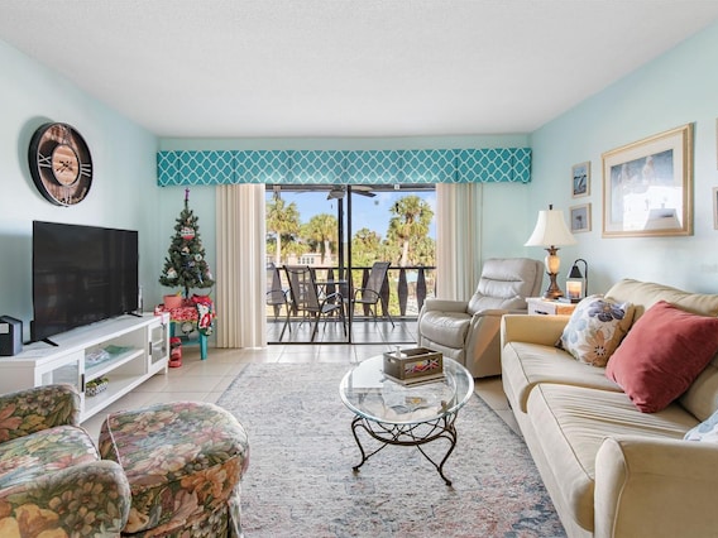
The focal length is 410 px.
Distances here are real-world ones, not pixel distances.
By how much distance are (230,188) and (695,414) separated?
4.12 m

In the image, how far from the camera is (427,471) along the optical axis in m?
2.00

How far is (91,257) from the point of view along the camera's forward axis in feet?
9.16

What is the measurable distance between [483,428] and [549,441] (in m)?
0.99

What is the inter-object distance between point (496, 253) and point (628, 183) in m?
1.64

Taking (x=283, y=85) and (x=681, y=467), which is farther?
(x=283, y=85)

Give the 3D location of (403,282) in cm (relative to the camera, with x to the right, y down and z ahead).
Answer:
(65, 20, 605)

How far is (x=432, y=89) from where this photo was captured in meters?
3.12

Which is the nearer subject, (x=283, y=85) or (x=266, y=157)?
(x=283, y=85)

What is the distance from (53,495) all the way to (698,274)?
319 centimetres

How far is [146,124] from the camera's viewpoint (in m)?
3.87

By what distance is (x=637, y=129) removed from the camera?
297 cm

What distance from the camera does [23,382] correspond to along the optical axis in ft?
6.69

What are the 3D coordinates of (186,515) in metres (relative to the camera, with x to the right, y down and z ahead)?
(-0.55, 0.79, 1.27)

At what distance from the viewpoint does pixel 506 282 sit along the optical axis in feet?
12.9

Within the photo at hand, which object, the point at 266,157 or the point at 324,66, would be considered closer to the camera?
the point at 324,66

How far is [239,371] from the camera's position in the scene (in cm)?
362

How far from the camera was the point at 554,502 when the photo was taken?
1576 millimetres

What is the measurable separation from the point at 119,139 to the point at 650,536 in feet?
13.9

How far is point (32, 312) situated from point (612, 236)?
415cm

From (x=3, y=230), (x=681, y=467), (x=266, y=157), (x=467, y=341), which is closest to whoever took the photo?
(x=681, y=467)

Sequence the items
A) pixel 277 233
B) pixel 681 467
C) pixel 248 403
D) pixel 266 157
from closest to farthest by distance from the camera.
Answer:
pixel 681 467, pixel 248 403, pixel 266 157, pixel 277 233

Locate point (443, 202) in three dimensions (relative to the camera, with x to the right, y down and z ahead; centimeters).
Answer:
(91, -73, 449)
